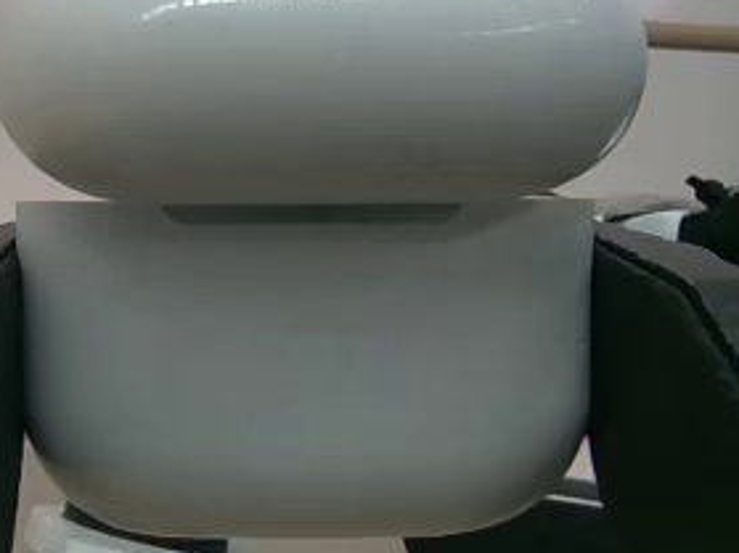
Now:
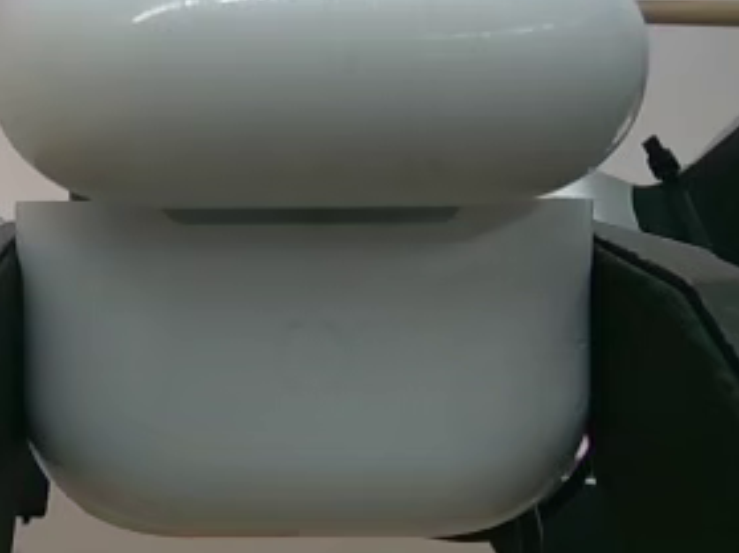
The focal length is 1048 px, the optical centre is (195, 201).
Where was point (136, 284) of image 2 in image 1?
moved
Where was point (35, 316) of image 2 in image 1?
on the gripper
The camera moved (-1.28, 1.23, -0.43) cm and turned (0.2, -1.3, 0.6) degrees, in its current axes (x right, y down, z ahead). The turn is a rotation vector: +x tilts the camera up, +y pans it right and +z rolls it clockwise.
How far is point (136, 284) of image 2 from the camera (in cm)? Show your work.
Match in image 1: it moved, so can't triangulate
Estimated depth: about 8.8 cm
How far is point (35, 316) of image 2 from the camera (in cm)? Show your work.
Match in image 1: it moves with the camera, so can't triangulate
Estimated depth: about 9.1 cm
